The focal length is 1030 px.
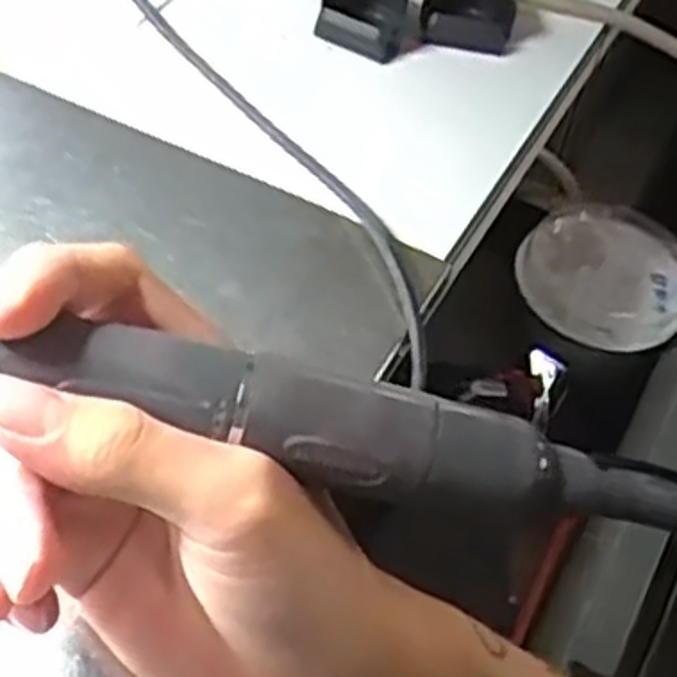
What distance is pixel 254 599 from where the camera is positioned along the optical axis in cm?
21.9

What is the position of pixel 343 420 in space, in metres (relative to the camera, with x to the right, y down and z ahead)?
(0.001, 0.019, 0.231)

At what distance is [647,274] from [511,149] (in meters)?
0.09

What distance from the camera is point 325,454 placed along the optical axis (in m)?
0.23

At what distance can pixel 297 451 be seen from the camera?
0.23 metres

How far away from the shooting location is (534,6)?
18.73 inches

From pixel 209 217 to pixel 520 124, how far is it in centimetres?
20.6

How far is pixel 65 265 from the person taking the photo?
22.3cm

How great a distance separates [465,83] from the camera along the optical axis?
48.5 cm

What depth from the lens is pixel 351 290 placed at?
35.5cm

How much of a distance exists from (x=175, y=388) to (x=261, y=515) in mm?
34

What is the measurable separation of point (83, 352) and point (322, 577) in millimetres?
72

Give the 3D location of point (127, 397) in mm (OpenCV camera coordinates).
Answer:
(-45, 13, 218)

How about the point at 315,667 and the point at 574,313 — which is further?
the point at 574,313

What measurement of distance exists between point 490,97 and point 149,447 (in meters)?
0.33

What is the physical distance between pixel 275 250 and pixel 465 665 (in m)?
0.16

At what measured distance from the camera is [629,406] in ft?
1.70

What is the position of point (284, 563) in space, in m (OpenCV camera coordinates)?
(-0.011, 0.048, 0.217)

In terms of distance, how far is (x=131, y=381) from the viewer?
0.723ft
